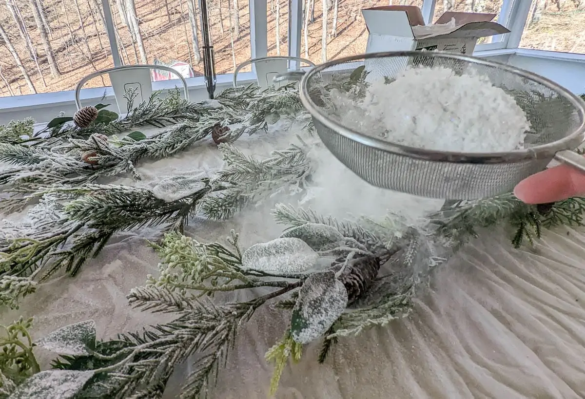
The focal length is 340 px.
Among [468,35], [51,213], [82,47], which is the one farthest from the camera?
[82,47]

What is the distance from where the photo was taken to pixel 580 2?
2.74m

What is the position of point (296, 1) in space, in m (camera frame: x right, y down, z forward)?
(0.02, -1.11, 1.90)

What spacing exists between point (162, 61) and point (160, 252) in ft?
6.14

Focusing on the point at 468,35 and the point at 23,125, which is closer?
the point at 23,125

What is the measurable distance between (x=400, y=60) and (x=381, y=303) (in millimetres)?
616

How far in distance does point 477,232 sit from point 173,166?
64 cm

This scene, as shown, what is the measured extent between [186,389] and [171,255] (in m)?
0.15

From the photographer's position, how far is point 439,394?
0.38m

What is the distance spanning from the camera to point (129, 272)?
516 millimetres

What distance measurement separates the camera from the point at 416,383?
1.27ft

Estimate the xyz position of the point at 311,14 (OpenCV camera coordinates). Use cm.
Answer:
(12, -121, 221)

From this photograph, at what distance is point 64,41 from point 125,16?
32 centimetres

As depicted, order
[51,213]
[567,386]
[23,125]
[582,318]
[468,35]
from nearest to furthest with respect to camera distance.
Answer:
[567,386], [582,318], [51,213], [23,125], [468,35]

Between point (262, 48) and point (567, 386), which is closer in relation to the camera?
point (567, 386)

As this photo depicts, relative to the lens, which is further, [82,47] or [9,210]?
[82,47]

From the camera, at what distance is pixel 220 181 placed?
66 centimetres

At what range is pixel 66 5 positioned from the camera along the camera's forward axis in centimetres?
160

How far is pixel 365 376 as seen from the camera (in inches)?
15.5

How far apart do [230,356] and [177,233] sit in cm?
21

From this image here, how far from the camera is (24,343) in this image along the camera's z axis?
1.34ft

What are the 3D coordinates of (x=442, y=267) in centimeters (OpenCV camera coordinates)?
(24, 11, 53)

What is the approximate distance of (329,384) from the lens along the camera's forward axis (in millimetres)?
382
